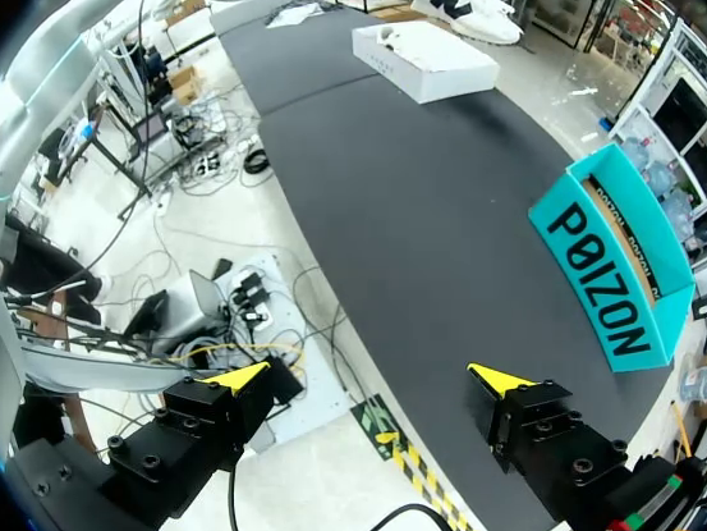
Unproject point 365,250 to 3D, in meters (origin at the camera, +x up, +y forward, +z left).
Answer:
(0.027, 0.468, -0.020)

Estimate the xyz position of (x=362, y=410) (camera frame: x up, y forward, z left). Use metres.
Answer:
(-0.621, 1.050, -0.031)

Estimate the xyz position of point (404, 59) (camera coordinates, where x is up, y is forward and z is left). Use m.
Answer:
(0.521, 0.529, -0.118)

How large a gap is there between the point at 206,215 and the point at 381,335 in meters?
1.464

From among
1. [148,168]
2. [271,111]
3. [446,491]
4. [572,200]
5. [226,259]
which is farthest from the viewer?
[148,168]

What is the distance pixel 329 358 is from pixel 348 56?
118.4 cm

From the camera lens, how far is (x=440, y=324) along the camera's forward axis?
413mm

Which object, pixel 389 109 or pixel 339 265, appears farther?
pixel 389 109

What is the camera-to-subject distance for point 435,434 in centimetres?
35.6

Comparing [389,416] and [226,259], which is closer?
[389,416]

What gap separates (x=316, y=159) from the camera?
54.9 centimetres

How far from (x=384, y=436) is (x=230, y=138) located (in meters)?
2.062

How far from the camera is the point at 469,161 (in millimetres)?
519

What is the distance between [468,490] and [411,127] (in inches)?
29.67

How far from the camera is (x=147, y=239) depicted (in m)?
1.461

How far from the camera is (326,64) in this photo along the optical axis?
704mm

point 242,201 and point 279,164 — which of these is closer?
point 279,164

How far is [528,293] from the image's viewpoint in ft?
1.358

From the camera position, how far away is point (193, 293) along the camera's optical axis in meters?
0.937

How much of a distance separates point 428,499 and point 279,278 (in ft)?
4.100

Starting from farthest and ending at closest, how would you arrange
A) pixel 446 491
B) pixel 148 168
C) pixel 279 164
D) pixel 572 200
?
pixel 148 168
pixel 446 491
pixel 279 164
pixel 572 200

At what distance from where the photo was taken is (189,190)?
1547 mm

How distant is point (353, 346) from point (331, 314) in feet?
0.564
